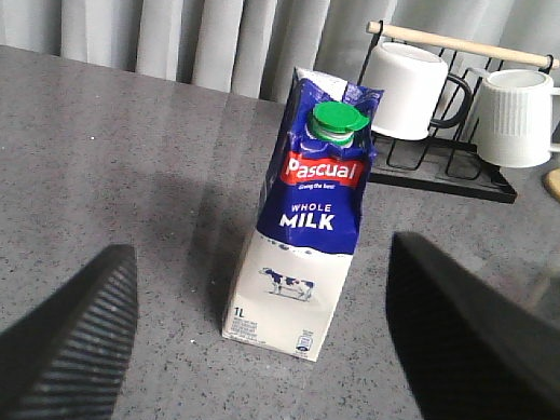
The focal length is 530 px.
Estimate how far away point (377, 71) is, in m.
0.599
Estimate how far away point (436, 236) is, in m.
0.580
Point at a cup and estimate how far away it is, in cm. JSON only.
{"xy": [410, 72], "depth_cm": 57.2}
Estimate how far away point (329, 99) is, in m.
0.348
